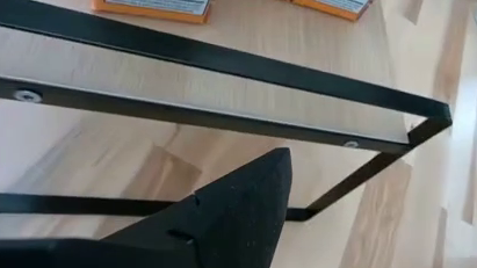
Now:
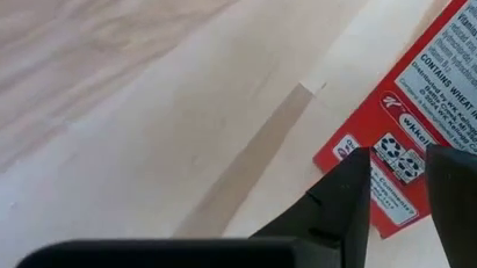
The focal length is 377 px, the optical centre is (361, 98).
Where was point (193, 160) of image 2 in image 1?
[416, 263]
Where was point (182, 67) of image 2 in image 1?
[399, 225]
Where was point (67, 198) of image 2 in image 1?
out of view
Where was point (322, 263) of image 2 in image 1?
on the gripper
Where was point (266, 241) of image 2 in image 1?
on the gripper
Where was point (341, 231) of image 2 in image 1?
on the gripper
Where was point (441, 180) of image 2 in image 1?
on the gripper
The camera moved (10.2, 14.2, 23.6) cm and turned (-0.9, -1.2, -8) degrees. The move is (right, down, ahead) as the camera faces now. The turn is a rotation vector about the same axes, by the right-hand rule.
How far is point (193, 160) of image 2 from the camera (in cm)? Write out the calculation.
Same point in image 1: (416, 263)
Lens distortion: small
Without the rotation = (416, 263) rotated by (0.9, 1.2, 8) degrees = (401, 263)
Disparity in x = 401 − 193 = 208 px
Pixels from centre = 401 − 361 = 40 px
Depth = (focal length × move right − pixels from centre × move ahead) ÷ disparity = (377 × 10.2 − 40 × 23.6) ÷ 208 = (3845.4 − 944) ÷ 208 = 2901.4 ÷ 208 = 13.9 cm
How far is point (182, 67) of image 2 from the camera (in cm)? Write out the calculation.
Same point in image 1: (399, 225)
Lens distortion: small
Without the rotation = (399, 225) rotated by (0.9, 1.2, 8) degrees = (389, 223)
Disparity in x = 389 − 182 = 207 px
Pixels from centre = 389 − 361 = 28 px
Depth = (focal length × move right − pixels from centre × move ahead) ÷ disparity = (377 × 10.2 − 28 × 23.6) ÷ 207 = (3845.4 − 660.8) ÷ 207 = 3184.6 ÷ 207 = 15.4 cm
